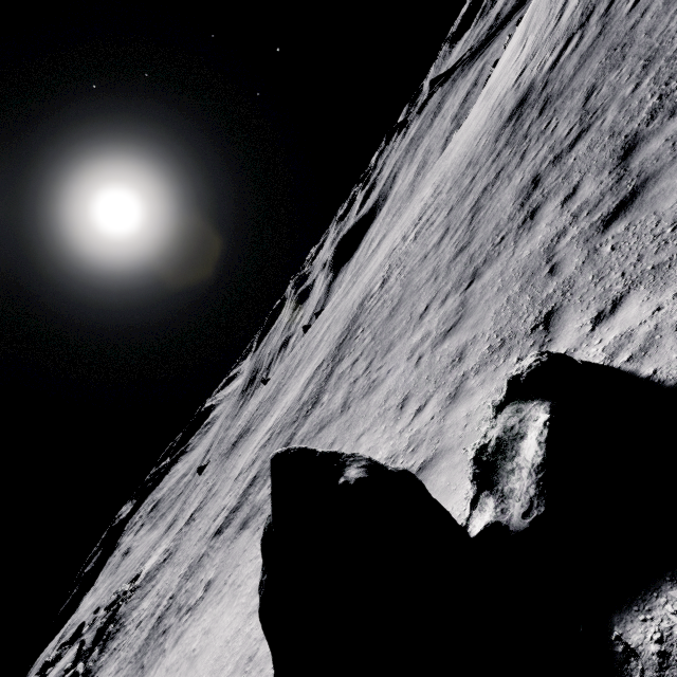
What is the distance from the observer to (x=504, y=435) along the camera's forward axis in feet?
12.6

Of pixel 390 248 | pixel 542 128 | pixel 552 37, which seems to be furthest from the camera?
pixel 390 248

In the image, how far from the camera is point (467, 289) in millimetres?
9562

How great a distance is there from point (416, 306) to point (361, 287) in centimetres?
1485

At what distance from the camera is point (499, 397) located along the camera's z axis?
14.1 feet

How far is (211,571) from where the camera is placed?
1519 cm

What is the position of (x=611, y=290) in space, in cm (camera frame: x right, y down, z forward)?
(410, -72, 507)

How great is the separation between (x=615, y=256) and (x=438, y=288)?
6.27 m

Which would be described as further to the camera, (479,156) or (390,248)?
(390,248)

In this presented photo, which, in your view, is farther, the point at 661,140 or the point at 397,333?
the point at 397,333

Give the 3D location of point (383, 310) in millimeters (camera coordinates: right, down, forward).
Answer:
(2196, -1369, 16531)

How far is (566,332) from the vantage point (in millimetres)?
5348

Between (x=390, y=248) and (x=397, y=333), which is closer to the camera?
(x=397, y=333)

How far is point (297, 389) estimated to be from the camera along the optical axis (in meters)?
25.7

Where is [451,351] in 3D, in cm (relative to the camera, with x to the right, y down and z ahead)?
(275, 32, 827)

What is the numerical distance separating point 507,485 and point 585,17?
705 inches

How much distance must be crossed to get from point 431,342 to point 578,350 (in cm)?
486

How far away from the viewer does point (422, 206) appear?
74.1 feet

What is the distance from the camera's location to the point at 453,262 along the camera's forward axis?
1160cm

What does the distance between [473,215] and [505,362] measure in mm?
8138

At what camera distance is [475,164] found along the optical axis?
16031 millimetres

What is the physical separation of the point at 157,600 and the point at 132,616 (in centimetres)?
659

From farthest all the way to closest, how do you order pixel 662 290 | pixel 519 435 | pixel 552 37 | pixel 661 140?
pixel 552 37 > pixel 661 140 > pixel 662 290 > pixel 519 435
